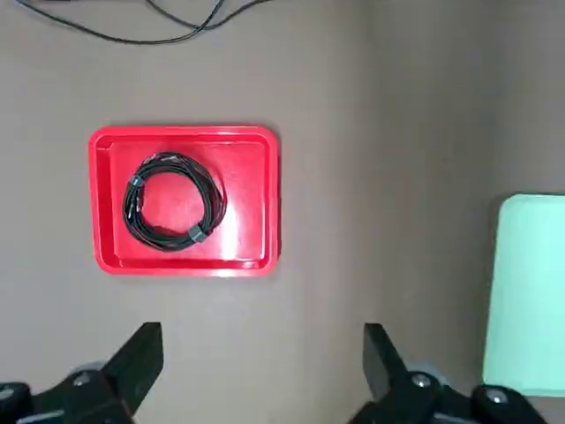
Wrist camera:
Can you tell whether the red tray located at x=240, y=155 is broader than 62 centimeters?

no

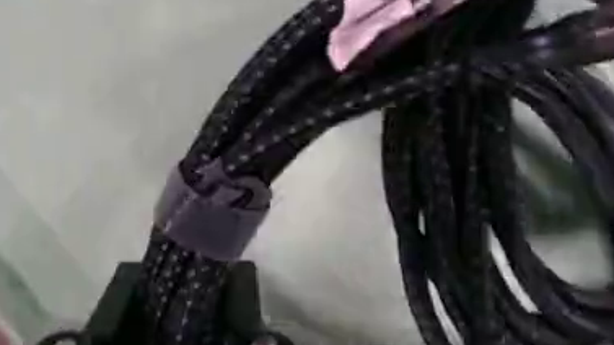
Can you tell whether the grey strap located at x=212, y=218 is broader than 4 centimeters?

no

